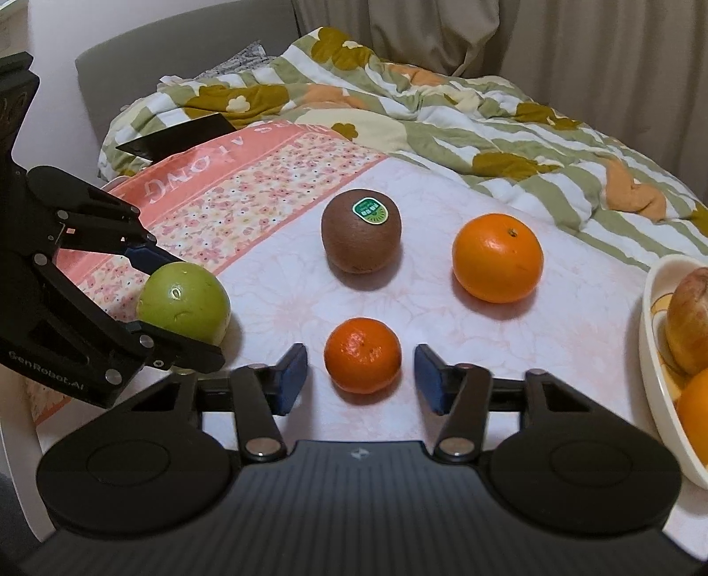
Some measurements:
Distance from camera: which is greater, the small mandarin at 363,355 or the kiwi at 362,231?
the kiwi
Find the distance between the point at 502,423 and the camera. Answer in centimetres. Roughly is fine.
14 centimeters
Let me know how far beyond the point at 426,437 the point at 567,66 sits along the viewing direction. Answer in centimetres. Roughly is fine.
75 centimeters
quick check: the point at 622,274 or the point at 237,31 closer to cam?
the point at 622,274
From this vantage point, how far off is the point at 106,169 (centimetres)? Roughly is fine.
80 centimeters
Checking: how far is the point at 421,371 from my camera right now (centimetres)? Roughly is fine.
13 centimeters
